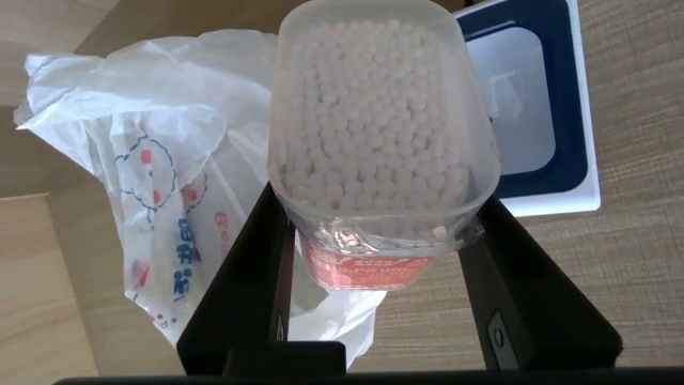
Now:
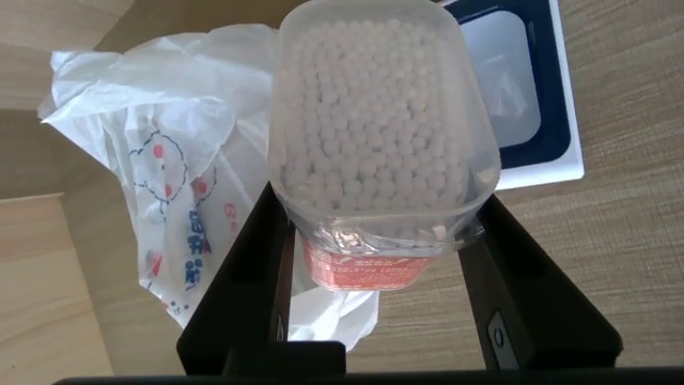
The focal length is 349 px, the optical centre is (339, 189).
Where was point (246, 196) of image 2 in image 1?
[238, 205]
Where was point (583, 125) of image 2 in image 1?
[598, 147]
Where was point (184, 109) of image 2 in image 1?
[173, 114]
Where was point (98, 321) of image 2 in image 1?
[85, 325]
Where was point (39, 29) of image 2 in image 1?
[20, 23]
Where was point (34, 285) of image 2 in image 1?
[17, 288]
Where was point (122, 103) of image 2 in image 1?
[104, 110]
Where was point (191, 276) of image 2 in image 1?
[180, 286]
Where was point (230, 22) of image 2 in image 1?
[223, 23]
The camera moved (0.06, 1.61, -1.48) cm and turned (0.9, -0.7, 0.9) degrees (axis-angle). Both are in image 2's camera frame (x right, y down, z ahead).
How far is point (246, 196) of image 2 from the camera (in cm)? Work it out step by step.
In image 1: (238, 205)
Lens distortion: small
Corrected for the turn = (238, 205) rotated by (-0.9, 0.7, -0.9) degrees = (243, 212)
Disparity in y = 212 - 196 = 16 px
Pixels from centre = 212 - 189 = 23 px
Depth = (focal length · move down - pixels from centre · move ahead) / disparity = (349 · 1.61 - 23 · (-1.48)) / 16 = (561.89 - (-34.04)) / 16 = 595.93 / 16 = 37.2 cm
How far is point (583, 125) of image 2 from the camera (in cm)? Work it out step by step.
In image 1: (598, 147)
Lens distortion: small
Corrected for the turn = (598, 147) rotated by (-0.9, 0.7, -0.9) degrees = (604, 148)
Disparity in y = 148 - 125 = 23 px
Pixels from centre = 148 - 189 = -41 px
Depth = (focal length · move down - pixels from centre · move ahead) / disparity = (349 · 1.61 - (-41) · (-1.48)) / 23 = (561.89 - 60.68) / 23 = 501.21 / 23 = 21.8 cm
